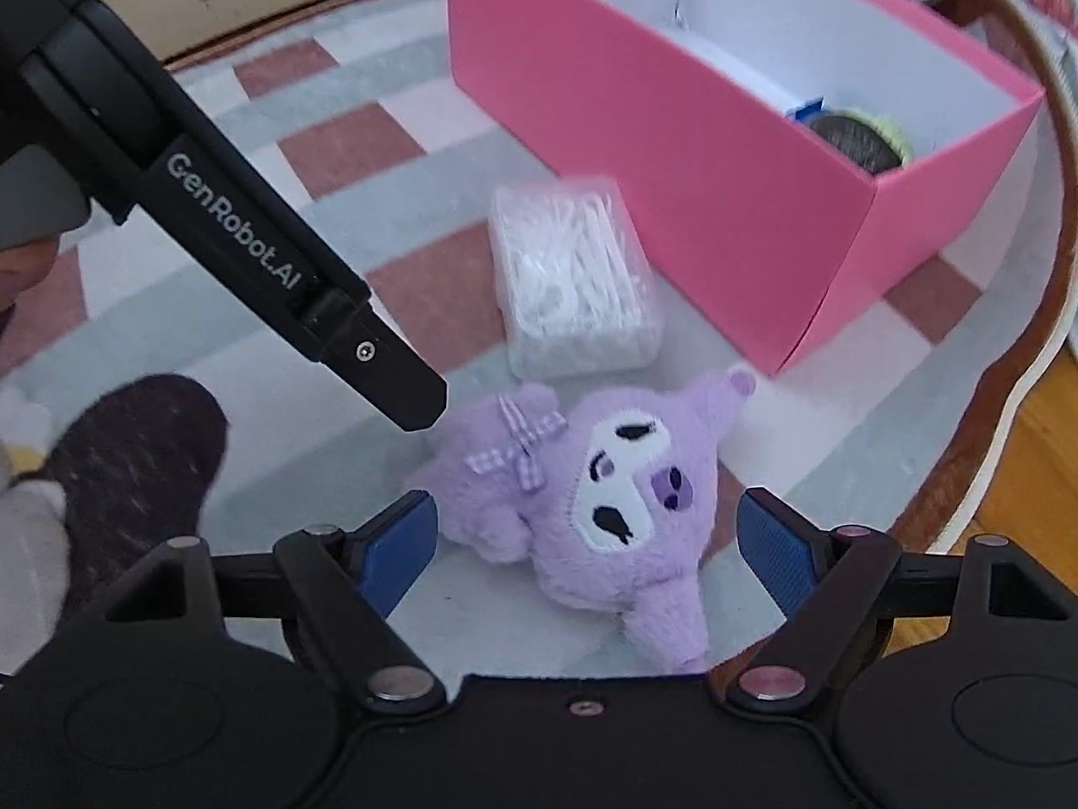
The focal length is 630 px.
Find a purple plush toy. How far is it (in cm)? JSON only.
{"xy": [608, 495], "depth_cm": 18.6}
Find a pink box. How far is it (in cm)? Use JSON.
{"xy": [645, 41], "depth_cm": 22.0}
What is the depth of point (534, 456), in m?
0.20
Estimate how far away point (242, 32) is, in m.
0.43
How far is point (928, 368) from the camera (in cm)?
27.8
